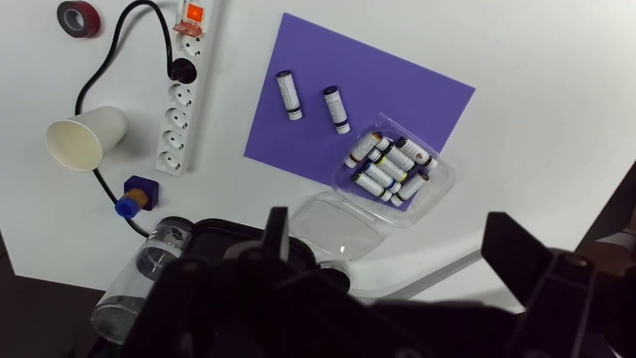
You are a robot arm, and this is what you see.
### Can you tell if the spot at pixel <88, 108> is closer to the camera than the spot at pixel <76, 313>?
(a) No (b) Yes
(b) Yes

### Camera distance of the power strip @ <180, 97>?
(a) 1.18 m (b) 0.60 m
(b) 0.60 m

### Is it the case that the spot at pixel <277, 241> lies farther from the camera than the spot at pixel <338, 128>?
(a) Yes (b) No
(b) No

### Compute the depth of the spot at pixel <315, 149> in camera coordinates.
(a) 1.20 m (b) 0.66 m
(b) 0.66 m

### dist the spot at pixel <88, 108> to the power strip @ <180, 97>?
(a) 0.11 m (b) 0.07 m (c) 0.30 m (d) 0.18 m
(d) 0.18 m

